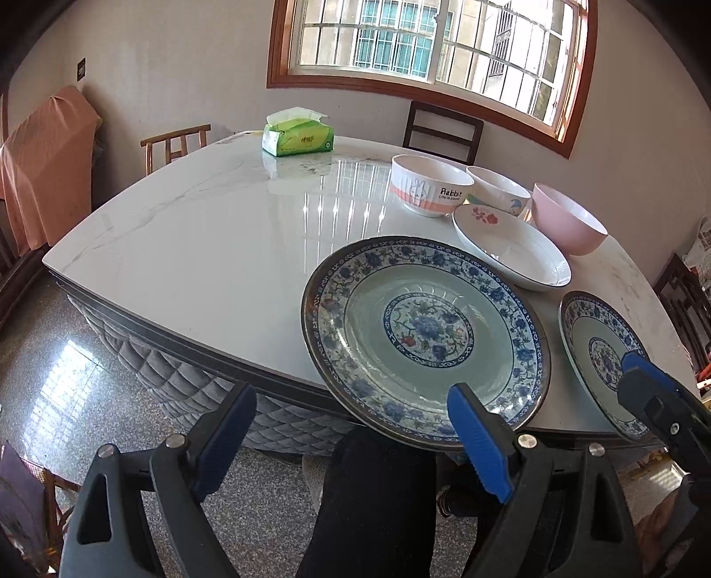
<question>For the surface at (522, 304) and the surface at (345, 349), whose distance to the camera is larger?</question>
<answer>The surface at (522, 304).</answer>
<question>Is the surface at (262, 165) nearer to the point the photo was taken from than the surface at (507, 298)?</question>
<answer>No.</answer>
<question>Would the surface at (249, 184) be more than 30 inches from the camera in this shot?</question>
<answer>No.</answer>
